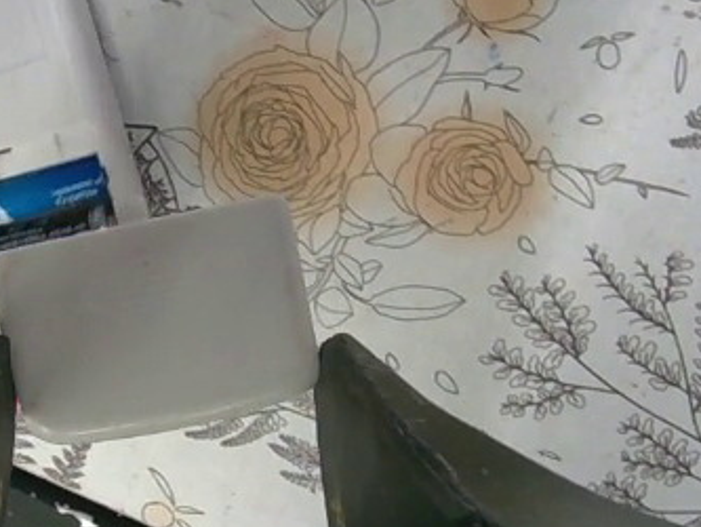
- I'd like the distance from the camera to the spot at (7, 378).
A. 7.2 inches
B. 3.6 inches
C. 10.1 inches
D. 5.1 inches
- D
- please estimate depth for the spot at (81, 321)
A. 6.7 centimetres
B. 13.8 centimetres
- B
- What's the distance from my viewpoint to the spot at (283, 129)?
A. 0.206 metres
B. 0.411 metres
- A
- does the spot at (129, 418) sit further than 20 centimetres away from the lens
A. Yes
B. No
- B
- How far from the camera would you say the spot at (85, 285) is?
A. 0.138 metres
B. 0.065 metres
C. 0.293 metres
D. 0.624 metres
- A
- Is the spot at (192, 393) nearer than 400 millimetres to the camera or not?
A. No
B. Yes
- B
